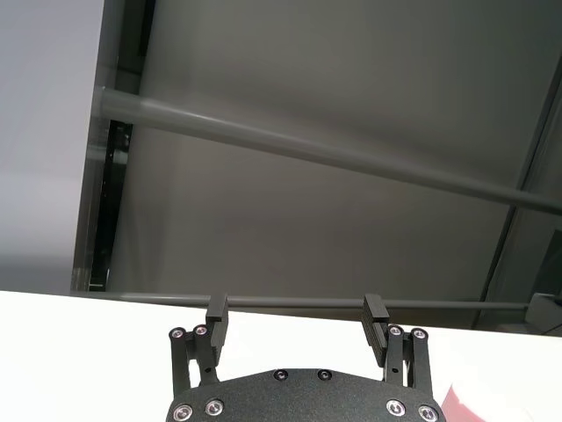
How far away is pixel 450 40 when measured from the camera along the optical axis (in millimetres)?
971

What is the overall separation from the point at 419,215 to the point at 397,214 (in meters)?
0.089

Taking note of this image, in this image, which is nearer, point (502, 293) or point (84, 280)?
point (84, 280)

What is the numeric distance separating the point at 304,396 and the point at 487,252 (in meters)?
1.378

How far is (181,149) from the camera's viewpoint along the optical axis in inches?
31.04

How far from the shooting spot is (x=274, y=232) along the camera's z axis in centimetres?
92.3

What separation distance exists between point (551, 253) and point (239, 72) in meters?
1.226

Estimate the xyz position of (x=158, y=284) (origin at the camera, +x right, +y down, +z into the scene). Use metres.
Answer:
(-0.296, 0.183, 0.850)

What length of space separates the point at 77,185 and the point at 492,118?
1187 mm

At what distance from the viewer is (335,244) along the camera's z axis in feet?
3.297

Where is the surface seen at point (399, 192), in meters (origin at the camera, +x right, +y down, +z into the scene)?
(0.369, -0.053, 1.042)

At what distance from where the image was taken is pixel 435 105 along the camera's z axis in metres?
1.010

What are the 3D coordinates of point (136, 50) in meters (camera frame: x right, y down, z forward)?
(-0.313, -0.352, 0.753)

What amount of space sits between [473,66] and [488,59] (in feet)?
0.194

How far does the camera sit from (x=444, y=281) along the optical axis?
3.979ft

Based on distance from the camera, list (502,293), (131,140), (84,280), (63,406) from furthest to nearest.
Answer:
(502,293)
(131,140)
(84,280)
(63,406)

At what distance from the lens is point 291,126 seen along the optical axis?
86.9 centimetres

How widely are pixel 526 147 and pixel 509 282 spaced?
0.514m

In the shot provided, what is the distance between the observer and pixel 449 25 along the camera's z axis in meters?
0.958

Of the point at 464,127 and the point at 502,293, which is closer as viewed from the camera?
the point at 464,127

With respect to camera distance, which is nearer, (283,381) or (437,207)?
(283,381)

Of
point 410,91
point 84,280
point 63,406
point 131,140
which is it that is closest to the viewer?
point 63,406

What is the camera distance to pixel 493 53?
3.393ft
